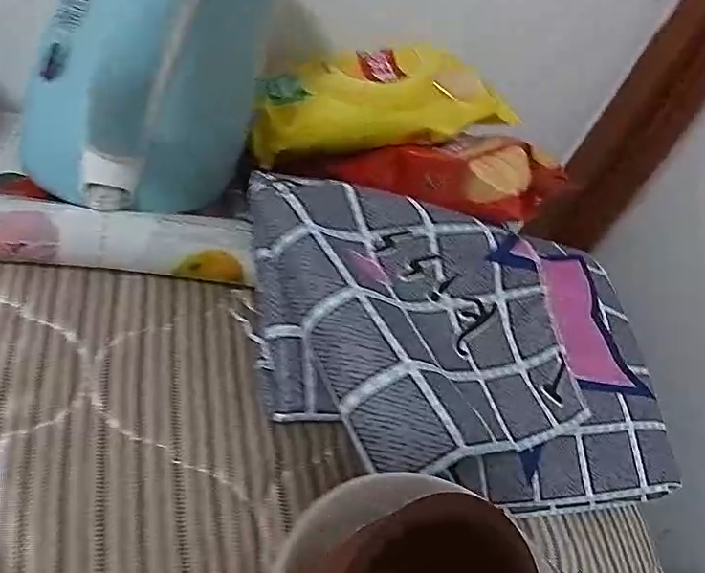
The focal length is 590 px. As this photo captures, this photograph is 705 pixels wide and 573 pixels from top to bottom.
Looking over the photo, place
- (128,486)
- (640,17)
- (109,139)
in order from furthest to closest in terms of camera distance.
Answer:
(640,17)
(109,139)
(128,486)

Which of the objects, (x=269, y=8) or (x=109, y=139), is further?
(x=269, y=8)

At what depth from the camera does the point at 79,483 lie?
8.07 inches

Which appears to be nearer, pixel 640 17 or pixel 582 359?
pixel 582 359

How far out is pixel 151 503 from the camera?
21.1 centimetres

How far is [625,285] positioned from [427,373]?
0.393m

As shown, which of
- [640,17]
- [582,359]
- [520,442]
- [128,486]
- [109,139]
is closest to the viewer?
[128,486]

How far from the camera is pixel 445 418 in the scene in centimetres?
22.8

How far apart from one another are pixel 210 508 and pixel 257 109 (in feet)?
0.846

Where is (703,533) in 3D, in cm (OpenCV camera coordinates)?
(30.8, 18.5, 40.6)

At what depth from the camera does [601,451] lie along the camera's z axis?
32.6cm

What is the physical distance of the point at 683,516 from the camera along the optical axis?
16.99 inches

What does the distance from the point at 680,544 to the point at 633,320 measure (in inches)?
8.48

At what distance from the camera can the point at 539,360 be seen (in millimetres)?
333

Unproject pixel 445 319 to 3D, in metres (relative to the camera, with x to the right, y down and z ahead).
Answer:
(0.050, 0.016, 0.315)

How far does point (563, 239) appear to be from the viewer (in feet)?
2.001

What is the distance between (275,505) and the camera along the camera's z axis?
9.29 inches

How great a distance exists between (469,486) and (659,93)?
446 mm

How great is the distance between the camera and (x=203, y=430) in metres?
0.249

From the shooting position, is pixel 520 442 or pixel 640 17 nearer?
pixel 520 442

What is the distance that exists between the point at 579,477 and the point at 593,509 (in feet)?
0.102

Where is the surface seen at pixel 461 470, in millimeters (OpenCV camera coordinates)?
(55, 89, 280)

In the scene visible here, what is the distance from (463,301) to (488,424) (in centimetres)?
7.8
